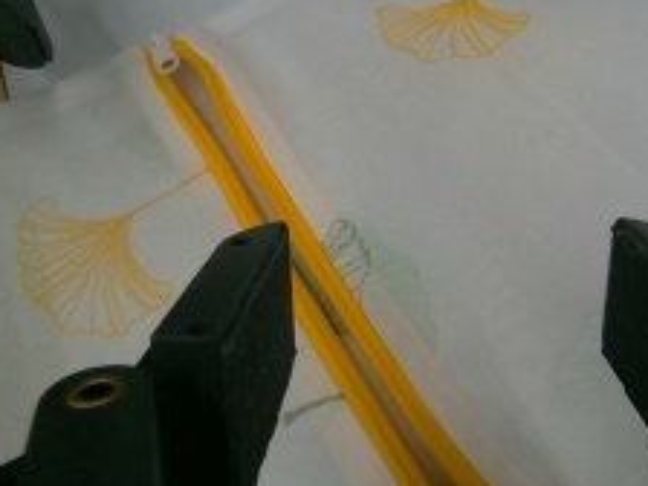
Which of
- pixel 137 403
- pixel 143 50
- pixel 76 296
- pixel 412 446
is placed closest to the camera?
pixel 137 403

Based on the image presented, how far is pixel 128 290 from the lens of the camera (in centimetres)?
17.1

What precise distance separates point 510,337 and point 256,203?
0.08m

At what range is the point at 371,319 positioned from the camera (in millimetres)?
151

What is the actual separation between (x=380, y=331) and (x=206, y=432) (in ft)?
0.27

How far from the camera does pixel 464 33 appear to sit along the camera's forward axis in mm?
191

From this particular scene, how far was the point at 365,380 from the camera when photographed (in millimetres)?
144

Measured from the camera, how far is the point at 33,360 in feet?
0.55

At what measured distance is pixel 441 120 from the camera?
17.6 centimetres

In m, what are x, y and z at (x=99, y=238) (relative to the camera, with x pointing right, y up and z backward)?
(-0.062, 0.001, -0.186)

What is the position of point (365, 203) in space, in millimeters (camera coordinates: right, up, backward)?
(12, 11, -168)

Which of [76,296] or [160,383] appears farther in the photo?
[76,296]

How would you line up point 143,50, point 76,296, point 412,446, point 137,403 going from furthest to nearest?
point 143,50
point 76,296
point 412,446
point 137,403

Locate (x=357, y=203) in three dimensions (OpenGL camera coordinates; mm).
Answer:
(9, 11, -169)

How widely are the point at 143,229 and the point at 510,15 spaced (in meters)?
0.13

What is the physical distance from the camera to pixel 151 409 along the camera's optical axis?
6.5cm

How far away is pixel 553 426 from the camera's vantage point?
12.7 centimetres

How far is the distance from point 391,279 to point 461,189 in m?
0.03

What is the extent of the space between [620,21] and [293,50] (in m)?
0.10

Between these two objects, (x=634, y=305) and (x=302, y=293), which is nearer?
(x=634, y=305)

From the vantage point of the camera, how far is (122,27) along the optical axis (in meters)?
0.25

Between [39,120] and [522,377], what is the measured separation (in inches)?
7.19
